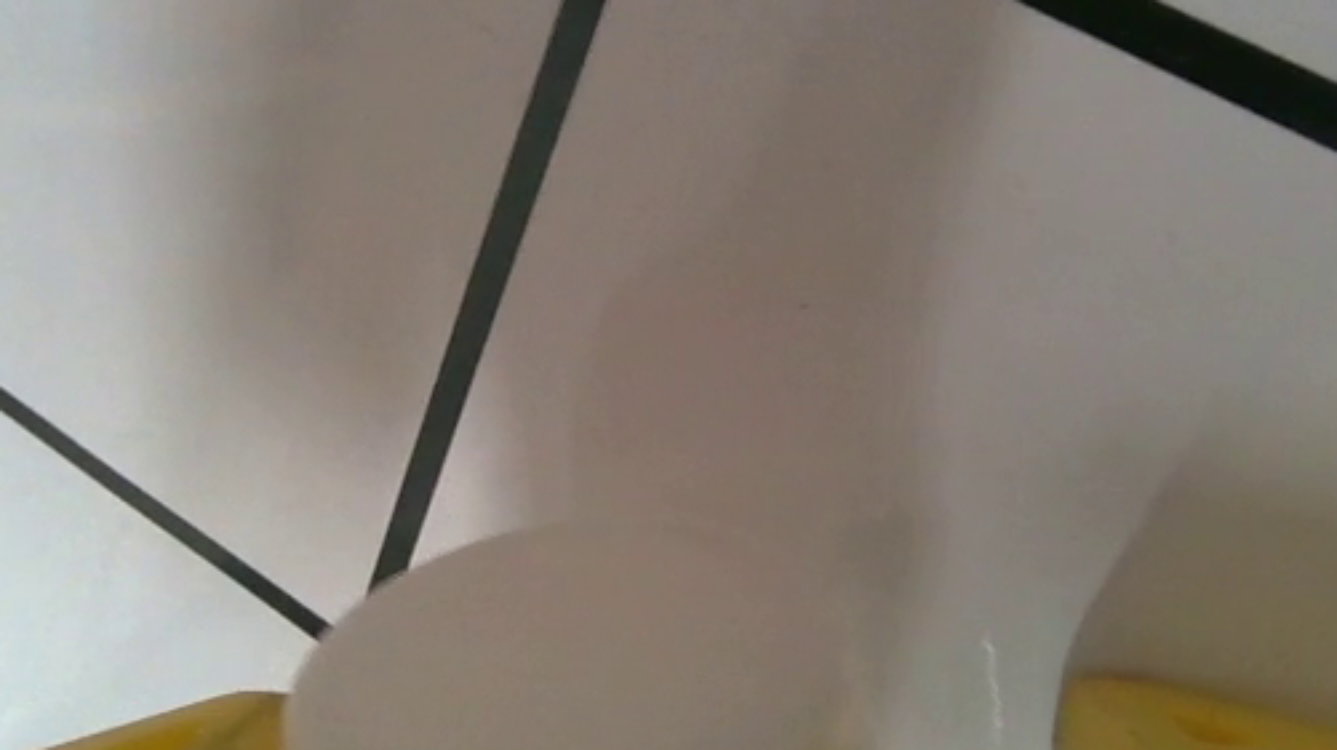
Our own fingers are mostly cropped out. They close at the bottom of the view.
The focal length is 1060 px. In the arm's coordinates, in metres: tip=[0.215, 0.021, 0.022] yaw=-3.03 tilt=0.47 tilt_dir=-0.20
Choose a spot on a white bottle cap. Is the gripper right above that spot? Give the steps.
White bottle cap: at (575, 716)
Where the gripper would land: (684, 730)
Gap right in the image ≈ -0.010 m
Gap up in the image ≈ -0.001 m
Image right, in the arm's axes = (cos(yaw), sin(yaw)) = (cos(-3.03), sin(-3.03)) = (-0.994, -0.111)
Image up, in the arm's axes = (-sin(yaw), cos(yaw)) = (0.111, -0.994)
Move = gap right × image right + gap up × image up = -0.010 × (-0.994, -0.111) + (-0.001) × (0.111, -0.994) = (0.010, 0.002) m
Goal = tip + move = (0.215, 0.021) + (0.010, 0.002) = (0.225, 0.023) m
Distance to move = √(0.010² + 0.002²) = 0.010 m
Lined up (within 0.02 m)? 0.010 < 0.02, so yes
